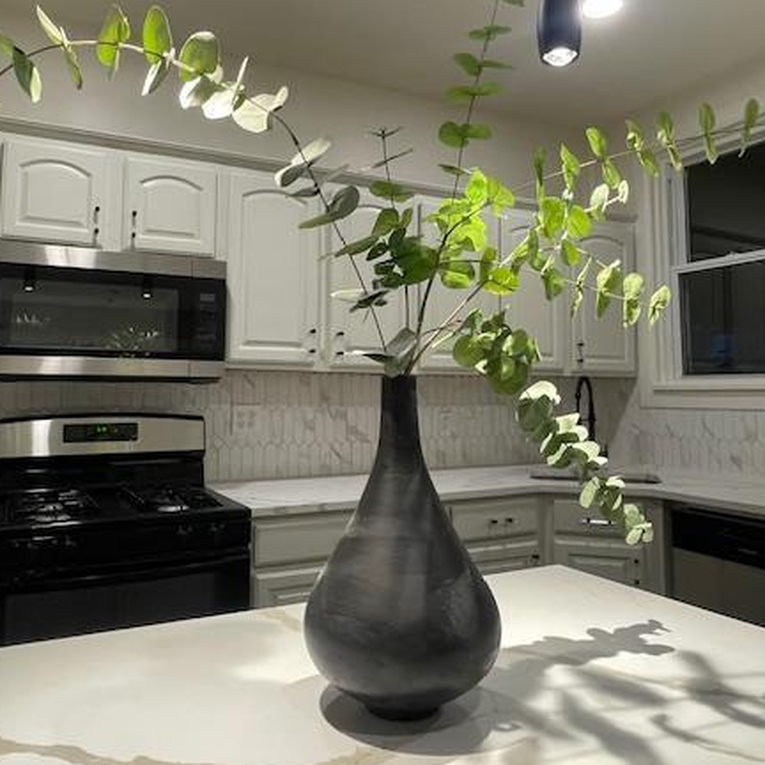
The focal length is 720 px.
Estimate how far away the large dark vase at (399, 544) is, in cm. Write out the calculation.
Edge pixels: (382, 379), (488, 672)
Actual size ≈ 32.7 cm
Size in pixels = √((488 - 382)² + (672 - 379)²) = 312 px
Depth = focal length · actual size / size in pixels = 720 · 32.7 / 312 = 75.5 cm
